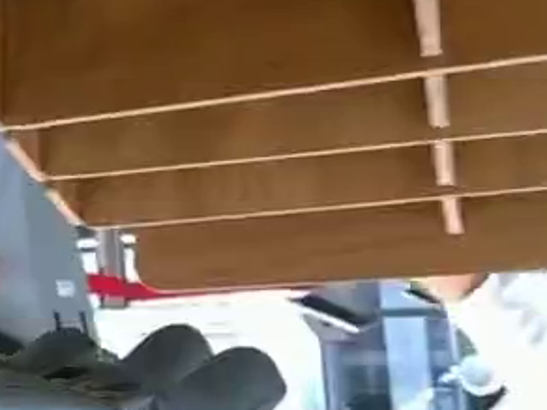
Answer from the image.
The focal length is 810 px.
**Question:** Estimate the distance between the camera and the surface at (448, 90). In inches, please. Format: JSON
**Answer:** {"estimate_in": 7.7}

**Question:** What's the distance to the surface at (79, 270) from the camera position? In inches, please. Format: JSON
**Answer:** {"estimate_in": 58.9}

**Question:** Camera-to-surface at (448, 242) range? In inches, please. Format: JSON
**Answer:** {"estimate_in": 9.3}

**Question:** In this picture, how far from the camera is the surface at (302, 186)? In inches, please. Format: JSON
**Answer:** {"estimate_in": 8.9}

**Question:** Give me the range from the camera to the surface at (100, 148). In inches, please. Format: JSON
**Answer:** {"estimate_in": 8.3}

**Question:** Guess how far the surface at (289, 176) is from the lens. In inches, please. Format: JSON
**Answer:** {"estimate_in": 8.9}

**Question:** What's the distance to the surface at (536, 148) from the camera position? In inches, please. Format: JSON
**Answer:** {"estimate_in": 8.4}

